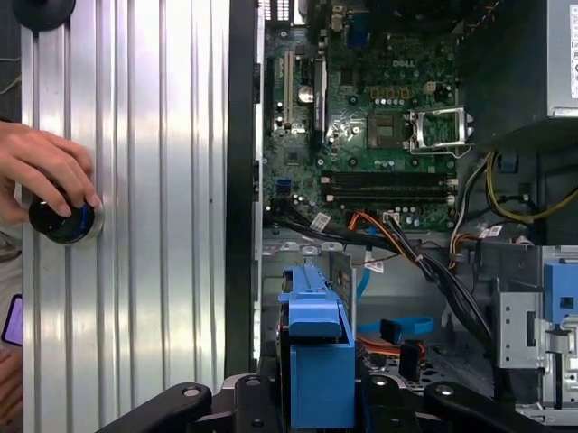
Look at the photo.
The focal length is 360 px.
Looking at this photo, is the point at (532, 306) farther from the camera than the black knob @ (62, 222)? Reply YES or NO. NO
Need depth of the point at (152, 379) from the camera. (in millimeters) The depth is 440 mm.
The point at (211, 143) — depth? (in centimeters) Its depth is about 44.6 cm.
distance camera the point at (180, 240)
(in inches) Estimated at 17.4 in.
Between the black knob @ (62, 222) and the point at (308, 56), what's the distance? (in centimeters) Around 33.9 cm.
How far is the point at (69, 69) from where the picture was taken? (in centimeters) Looks like 44.7 cm.
